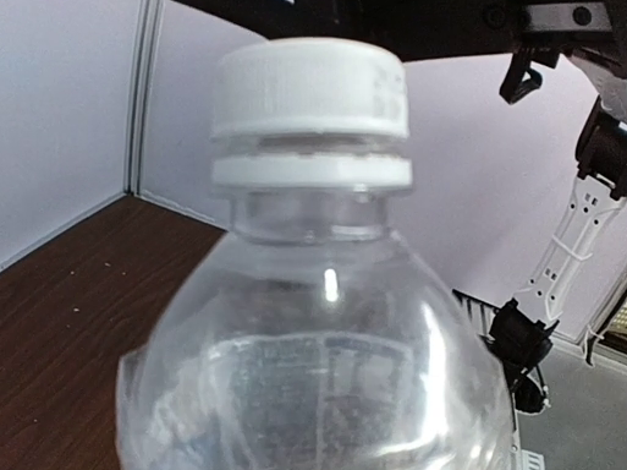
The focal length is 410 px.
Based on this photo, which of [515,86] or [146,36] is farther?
[146,36]

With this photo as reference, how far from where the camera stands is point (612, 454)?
0.46m

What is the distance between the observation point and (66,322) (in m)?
0.47

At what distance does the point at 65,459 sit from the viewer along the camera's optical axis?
1.021 feet

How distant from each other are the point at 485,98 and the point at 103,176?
72.5 cm

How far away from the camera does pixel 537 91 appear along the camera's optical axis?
22.96 inches

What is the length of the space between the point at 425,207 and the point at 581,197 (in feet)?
1.10

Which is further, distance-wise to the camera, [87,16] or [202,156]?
[202,156]

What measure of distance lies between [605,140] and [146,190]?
2.768 feet

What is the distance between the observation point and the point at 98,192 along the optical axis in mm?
748

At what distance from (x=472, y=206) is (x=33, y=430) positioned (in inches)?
28.75

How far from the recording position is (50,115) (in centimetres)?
55.7

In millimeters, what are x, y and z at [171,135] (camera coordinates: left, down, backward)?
(287, -206, -789)

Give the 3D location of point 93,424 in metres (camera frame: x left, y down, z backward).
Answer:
(0.232, 0.196, -0.358)

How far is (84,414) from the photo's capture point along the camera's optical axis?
14.31 inches

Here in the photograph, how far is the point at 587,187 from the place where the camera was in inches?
15.47

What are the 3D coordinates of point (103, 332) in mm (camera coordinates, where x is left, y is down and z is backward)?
(271, 122, -472)

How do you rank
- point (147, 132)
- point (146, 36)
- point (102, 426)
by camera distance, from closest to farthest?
point (102, 426) < point (146, 36) < point (147, 132)

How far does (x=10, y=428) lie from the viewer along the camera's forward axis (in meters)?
0.31

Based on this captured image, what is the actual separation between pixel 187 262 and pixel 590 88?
0.74 metres

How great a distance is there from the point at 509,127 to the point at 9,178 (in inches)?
31.71

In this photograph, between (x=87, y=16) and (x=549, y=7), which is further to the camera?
(x=87, y=16)

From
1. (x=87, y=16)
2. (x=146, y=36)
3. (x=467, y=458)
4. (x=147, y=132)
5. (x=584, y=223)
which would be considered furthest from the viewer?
(x=147, y=132)
